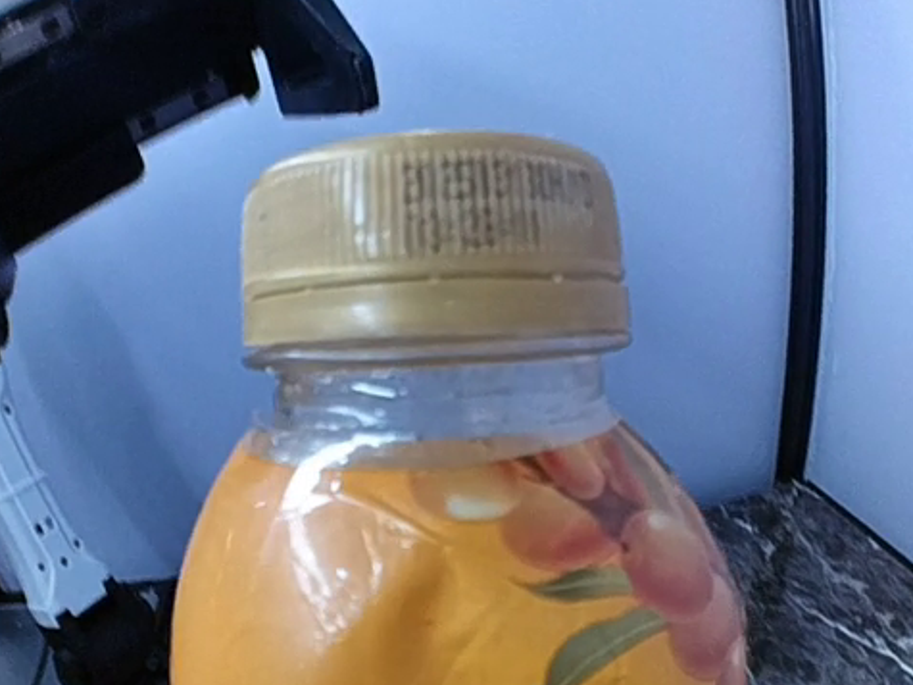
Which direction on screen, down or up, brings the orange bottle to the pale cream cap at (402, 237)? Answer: Up
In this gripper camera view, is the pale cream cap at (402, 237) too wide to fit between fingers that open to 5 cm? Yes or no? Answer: No
